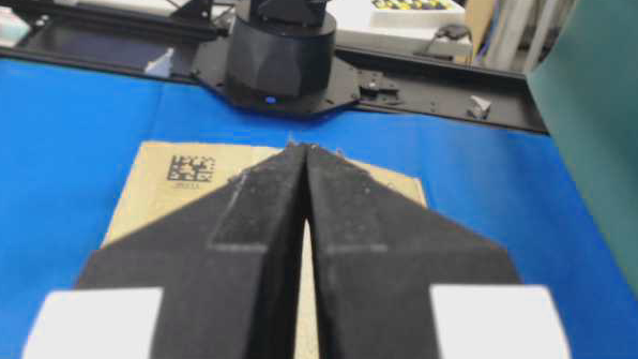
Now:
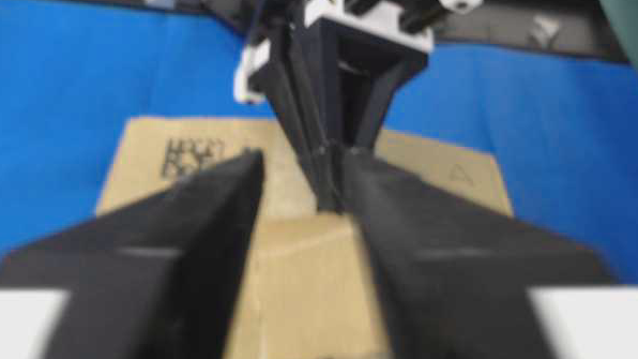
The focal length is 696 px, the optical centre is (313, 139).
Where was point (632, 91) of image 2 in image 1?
[550, 155]
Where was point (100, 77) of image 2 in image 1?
[105, 128]
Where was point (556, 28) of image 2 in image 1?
[488, 104]
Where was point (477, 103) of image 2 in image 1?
[420, 159]
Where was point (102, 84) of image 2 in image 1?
[107, 133]
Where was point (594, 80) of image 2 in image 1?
[519, 146]
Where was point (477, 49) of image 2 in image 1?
[422, 119]
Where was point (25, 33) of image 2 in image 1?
[42, 92]
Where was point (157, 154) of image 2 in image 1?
[164, 165]
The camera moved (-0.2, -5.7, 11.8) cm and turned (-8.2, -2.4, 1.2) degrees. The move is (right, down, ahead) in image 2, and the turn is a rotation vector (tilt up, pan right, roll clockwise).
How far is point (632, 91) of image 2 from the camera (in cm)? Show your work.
Match in image 1: (550, 155)
Lens distortion: small
Without the rotation = (550, 155) rotated by (8.2, 2.4, -1.2) degrees = (584, 49)
Disparity in x = 584 - 632 = -48 px
Pixels from centre = 584 - 313 = 271 px
Depth = (focal length * move right - pixels from centre * move ahead) / disparity = (696 * (-0.2) - 271 * 11.8) / (-48) = (-139.2 - 3197.8) / (-48) = -3337 / (-48) = 69.5 cm
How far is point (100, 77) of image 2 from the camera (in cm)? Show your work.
Match in image 1: (105, 128)
Lens distortion: small
Without the rotation = (105, 128) rotated by (8.2, 2.4, -1.2) degrees = (133, 32)
Disparity in y = 32 - 77 = -45 px
Pixels from centre = 32 - 139 = -107 px
Depth = (focal length * move down - pixels from centre * move ahead) / disparity = (696 * (-5.7) - (-107) * 11.8) / (-45) = (-3967.2 - (-1262.6)) / (-45) = -2704.6 / (-45) = 60.1 cm
